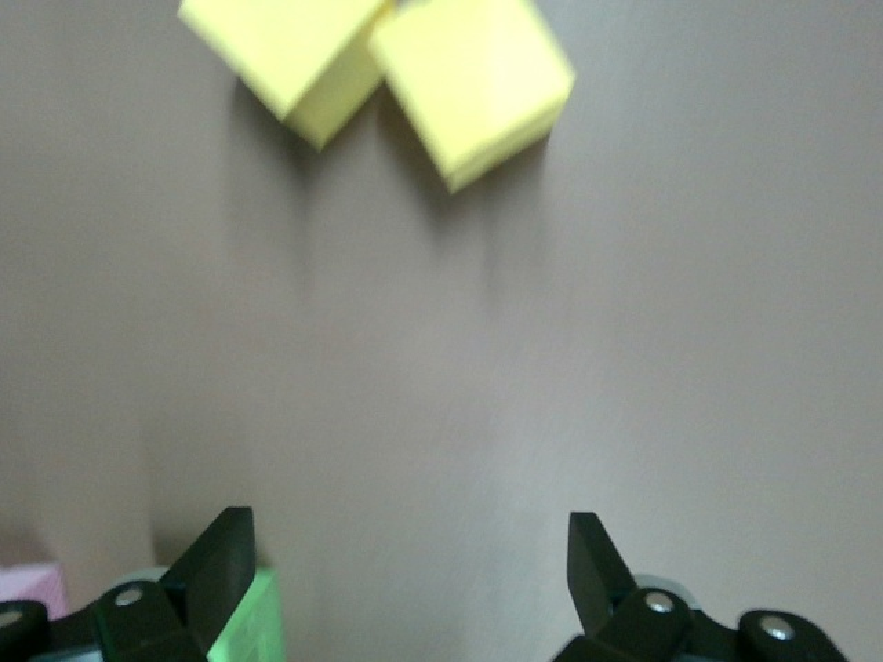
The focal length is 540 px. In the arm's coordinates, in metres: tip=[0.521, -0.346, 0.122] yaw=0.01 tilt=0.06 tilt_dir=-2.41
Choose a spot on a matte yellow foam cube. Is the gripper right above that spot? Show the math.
Matte yellow foam cube: at (298, 51)
Where the gripper would land: (438, 420)
Error right in the image: about -0.048 m
Error up in the image: about 0.169 m
Image right, in the arm's axes = (cos(yaw), sin(yaw)) = (cos(0.01), sin(0.01)) = (1.000, 0.010)
Image up, in the arm's axes = (-sin(yaw), cos(yaw)) = (-0.010, 1.000)
Move = error right * image right + error up * image up = -0.048 * (1.000, 0.010) + 0.169 * (-0.010, 1.000) = (-0.050, 0.169) m
Goal = tip + move = (0.521, -0.346) + (-0.050, 0.169) = (0.471, -0.177) m
Length of the move = sqrt((-0.050)^2 + 0.169^2) = 0.176 m
Lined up (within 0.02 m)? 0.176 >= 0.02, so no
